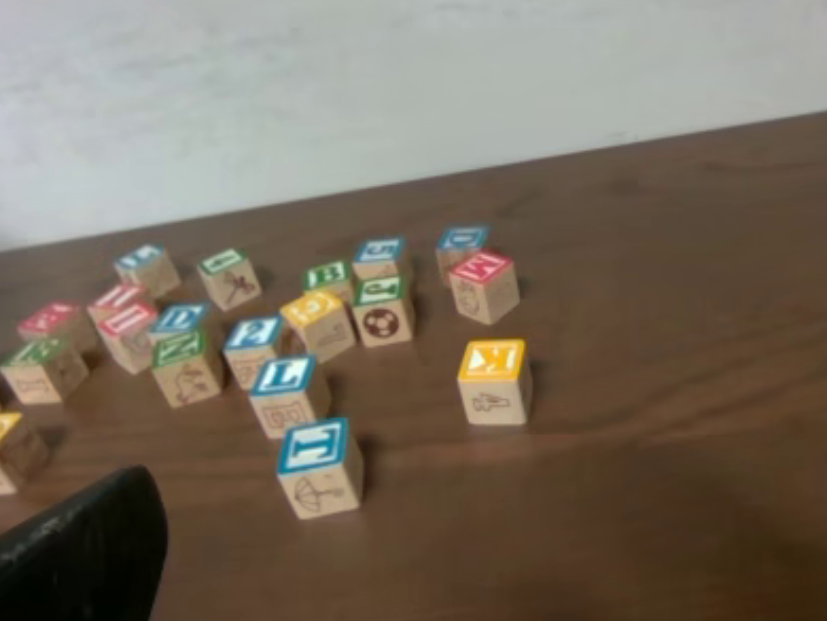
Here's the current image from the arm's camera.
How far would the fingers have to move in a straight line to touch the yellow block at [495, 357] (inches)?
About 9.7 inches straight-line.
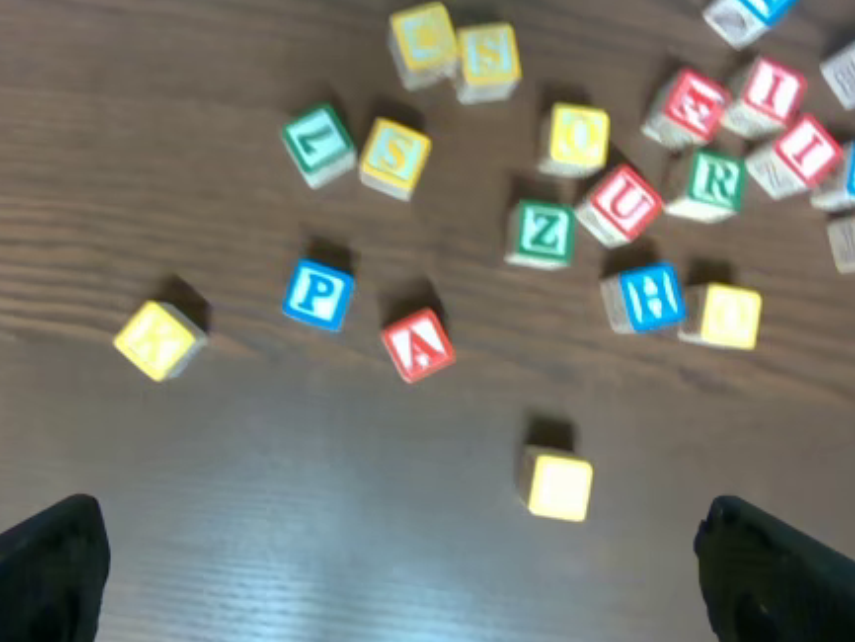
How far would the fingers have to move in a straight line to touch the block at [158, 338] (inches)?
About 10.4 inches straight-line.
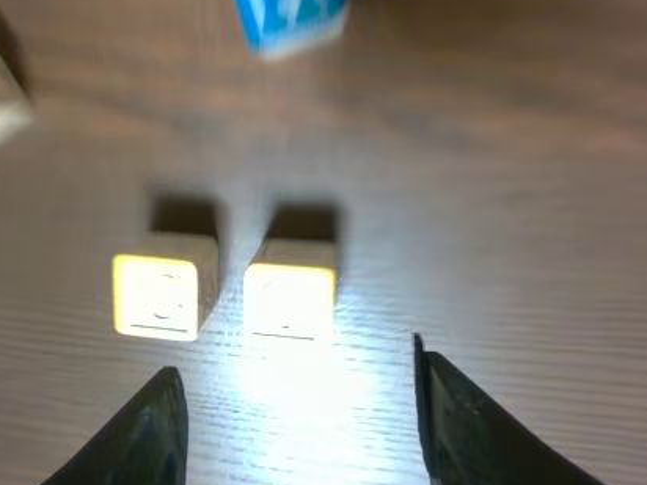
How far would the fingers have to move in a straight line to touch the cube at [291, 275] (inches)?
About 3.1 inches straight-line.
